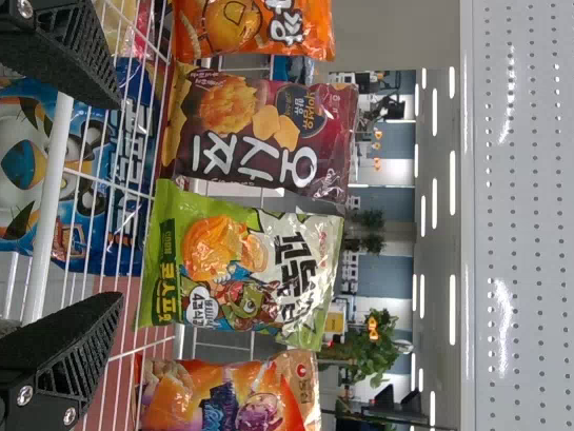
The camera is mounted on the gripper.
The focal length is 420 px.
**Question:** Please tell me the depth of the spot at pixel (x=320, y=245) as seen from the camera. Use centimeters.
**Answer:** Looks like 51.8 centimeters.

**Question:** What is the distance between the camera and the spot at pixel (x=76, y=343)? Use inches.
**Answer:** I'd say 4.8 inches.

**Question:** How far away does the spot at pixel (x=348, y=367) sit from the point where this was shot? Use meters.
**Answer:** Roughly 7.193 meters from the viewpoint.

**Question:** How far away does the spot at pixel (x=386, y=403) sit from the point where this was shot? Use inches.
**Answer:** Somewhere near 230.2 inches.

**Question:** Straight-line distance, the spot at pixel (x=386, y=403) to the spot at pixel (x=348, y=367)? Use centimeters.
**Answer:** I'd say 138.5 centimeters.

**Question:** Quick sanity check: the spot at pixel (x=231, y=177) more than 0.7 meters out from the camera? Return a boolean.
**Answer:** false

